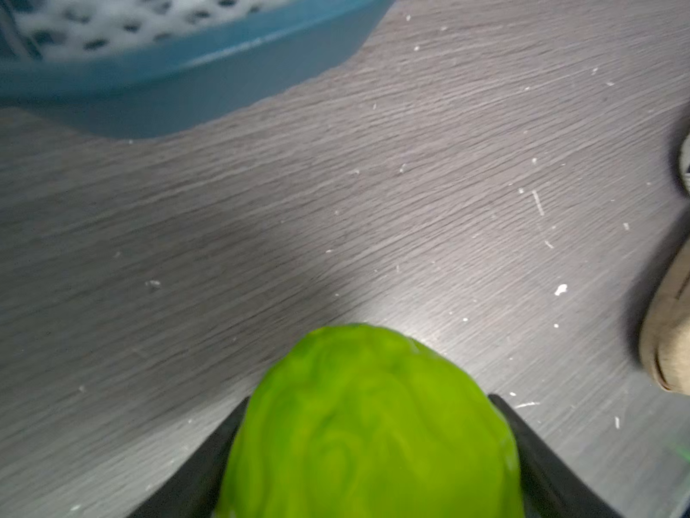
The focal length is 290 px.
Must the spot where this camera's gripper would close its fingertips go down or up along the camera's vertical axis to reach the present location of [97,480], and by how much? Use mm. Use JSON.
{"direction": "down", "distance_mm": 26}

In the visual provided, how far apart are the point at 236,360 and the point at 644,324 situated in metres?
0.274

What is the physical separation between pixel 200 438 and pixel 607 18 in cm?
33.8

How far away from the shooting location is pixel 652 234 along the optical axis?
209 mm

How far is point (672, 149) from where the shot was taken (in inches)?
8.46

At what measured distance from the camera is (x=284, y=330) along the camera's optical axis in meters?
0.128

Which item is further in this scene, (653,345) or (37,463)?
(653,345)

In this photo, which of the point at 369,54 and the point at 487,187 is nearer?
the point at 369,54

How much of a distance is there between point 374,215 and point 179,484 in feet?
0.360

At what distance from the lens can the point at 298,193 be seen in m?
0.128

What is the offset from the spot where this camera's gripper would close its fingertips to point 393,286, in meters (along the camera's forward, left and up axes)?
(0.047, -0.017, 0.035)

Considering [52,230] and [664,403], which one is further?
[664,403]

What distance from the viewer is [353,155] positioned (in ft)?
0.441

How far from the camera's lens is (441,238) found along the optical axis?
0.151 m

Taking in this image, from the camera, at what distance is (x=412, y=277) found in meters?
0.146

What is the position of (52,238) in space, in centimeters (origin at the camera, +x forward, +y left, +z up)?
(10.5, 9.8, 0.7)

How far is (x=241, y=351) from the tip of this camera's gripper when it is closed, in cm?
5.8

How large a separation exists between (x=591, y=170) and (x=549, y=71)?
0.069m

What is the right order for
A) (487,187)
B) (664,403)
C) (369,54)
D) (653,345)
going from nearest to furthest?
(369,54) → (487,187) → (653,345) → (664,403)

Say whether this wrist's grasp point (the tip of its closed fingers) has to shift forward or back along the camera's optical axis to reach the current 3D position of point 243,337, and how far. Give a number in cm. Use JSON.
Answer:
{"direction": "forward", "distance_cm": 2.7}

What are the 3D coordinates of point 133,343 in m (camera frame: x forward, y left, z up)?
(0.113, 0.077, -0.029)

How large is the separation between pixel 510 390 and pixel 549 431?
0.046 m

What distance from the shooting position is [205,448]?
0.245 feet

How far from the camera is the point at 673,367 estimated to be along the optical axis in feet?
0.587

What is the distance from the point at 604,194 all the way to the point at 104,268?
0.285 meters

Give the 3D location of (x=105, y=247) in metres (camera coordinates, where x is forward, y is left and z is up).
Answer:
(0.109, 0.084, 0.004)

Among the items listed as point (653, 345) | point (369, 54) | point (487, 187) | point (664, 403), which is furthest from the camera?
point (664, 403)
